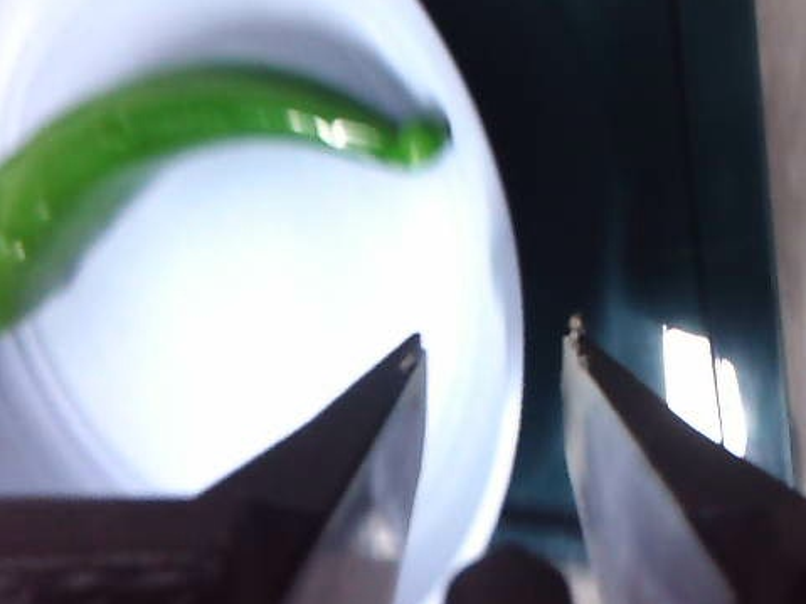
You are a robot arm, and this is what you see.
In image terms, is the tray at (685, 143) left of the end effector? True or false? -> False.
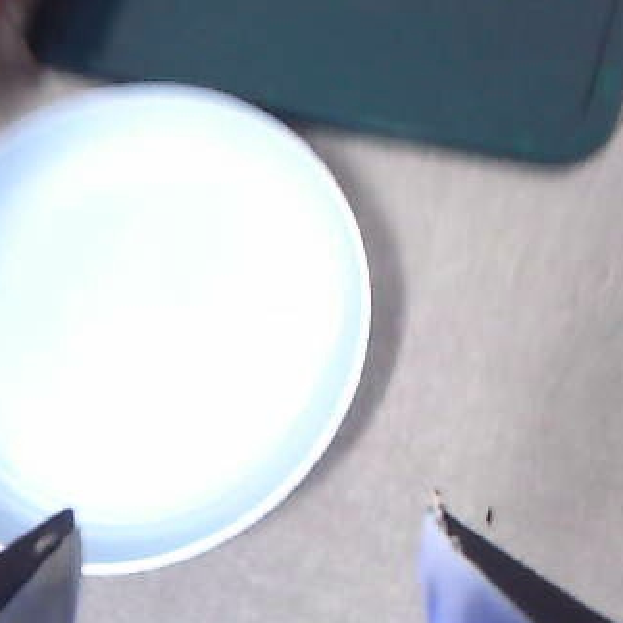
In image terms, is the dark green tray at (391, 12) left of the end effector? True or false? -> False.
